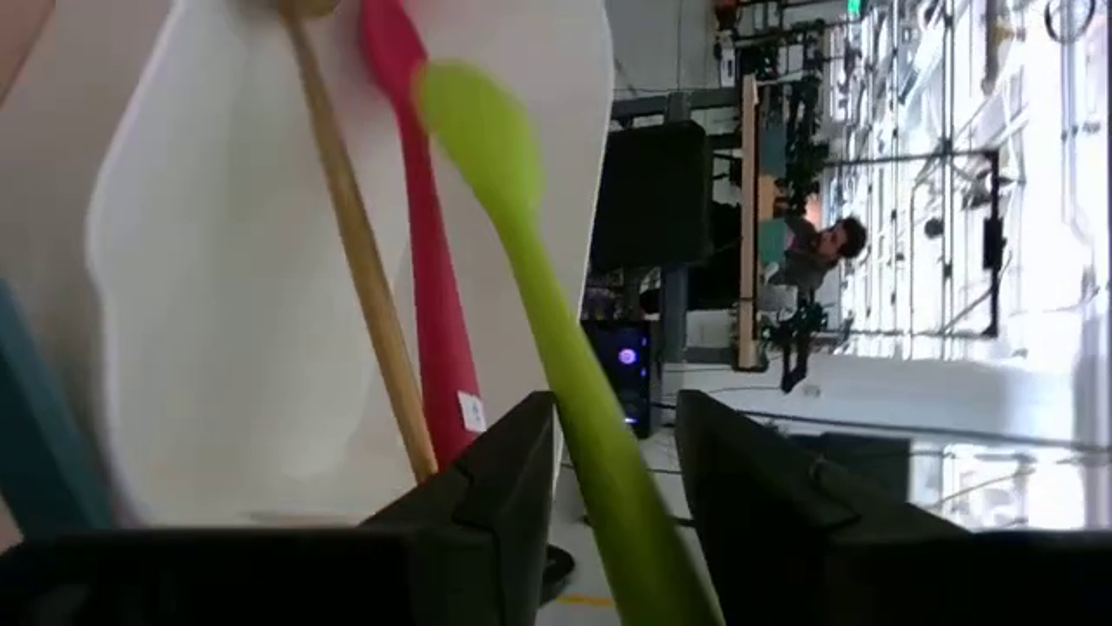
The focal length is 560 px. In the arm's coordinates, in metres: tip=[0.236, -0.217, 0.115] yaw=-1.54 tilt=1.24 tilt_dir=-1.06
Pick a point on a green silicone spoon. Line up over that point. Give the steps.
Green silicone spoon: pixel (504, 207)
Going straight down, the gripper lands at: (399, 405)
Error right in the image ≈ 0.008 m
Error up in the image ≈ 0.047 m
Image right, in the arm's axes = (cos(yaw), sin(yaw)) = (cos(-1.54), sin(-1.54)) = (0.031, -1.000)
Image up, in the arm's axes = (-sin(yaw), cos(yaw)) = (1.000, 0.031)
Move = error right · image right + error up · image up = 0.008 · (0.031, -1.000) + 0.047 · (1.000, 0.031) = (0.047, -0.007) m
New position = tip + move = (0.236, -0.217) + (0.047, -0.007) = (0.283, -0.224) m
Distance to move = √(0.047² + (-0.007)²) = 0.048 m
Lined up before moving (within 0.02 m)? 0.048 ≥ 0.02, so no
